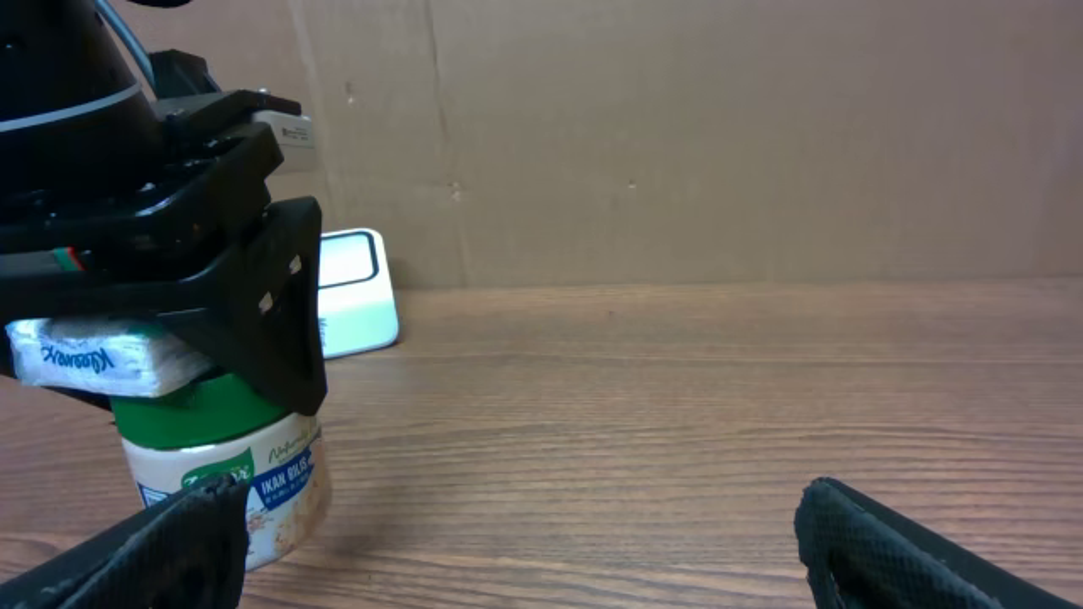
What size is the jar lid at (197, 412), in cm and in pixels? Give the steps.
Actual size ≈ 4.8 cm
Endpoints: (119, 429), (265, 399)
Apparent size = √((265 − 119)² + (429 − 399)²) = 149 px
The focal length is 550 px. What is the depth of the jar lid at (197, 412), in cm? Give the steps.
Distance from the camera = focal length × actual size / apparent size = 550 × 4.8 / 149 = 17.7 cm
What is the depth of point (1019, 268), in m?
0.566
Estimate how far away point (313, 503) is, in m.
0.218
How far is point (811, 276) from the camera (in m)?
0.599
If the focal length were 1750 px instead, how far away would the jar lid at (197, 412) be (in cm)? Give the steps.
Distance from the camera = focal length × actual size / apparent size = 1750 × 4.8 / 149 = 56.4 cm
